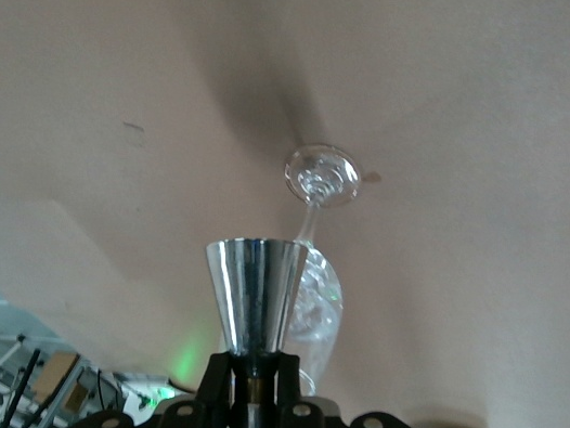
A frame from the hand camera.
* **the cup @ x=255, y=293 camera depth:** 5.7 inches
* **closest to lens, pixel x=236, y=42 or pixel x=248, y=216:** pixel x=236, y=42
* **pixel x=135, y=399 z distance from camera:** 35.3 inches
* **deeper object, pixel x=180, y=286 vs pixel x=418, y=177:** pixel x=180, y=286
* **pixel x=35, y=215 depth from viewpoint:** 21.3 inches
